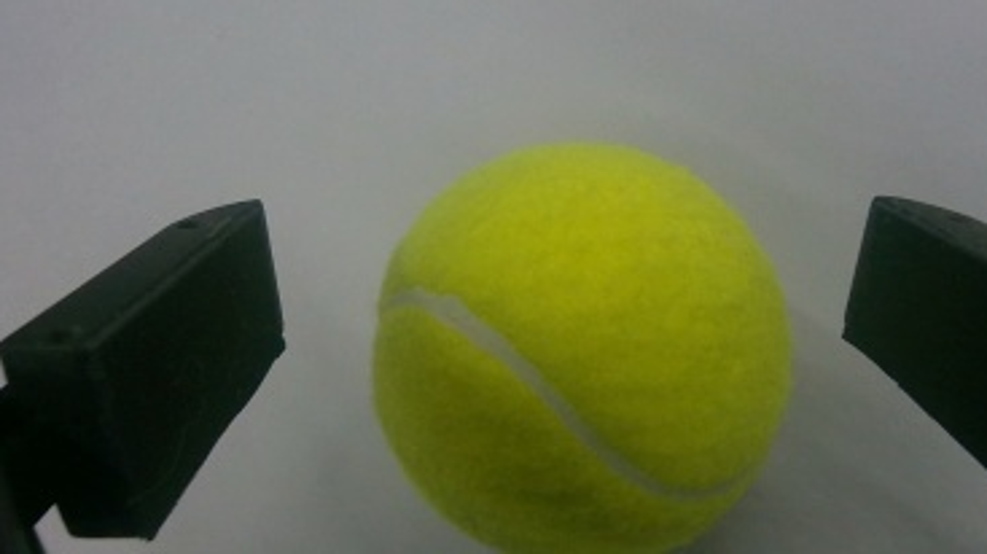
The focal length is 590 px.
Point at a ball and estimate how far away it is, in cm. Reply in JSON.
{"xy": [584, 345], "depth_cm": 6.9}
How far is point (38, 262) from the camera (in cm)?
17.1
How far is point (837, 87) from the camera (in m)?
0.14
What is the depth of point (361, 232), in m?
0.15
